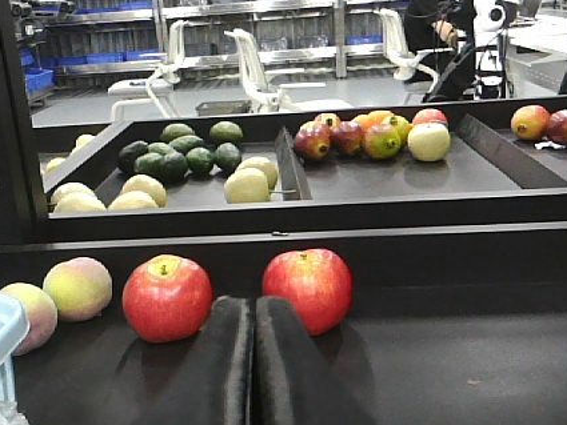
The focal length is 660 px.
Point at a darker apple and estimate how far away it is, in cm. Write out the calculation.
Location: (566, 125)
Edges: (566, 109), (566, 145)
Size in the image = 145 − 109 = 36 px
Real size ≈ 7.4 cm
Depth = focal length × real size / size in the image = 660 × 7.4 / 36 = 135.7 cm
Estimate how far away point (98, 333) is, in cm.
75.9
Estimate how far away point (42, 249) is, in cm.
84.7
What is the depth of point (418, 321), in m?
0.733
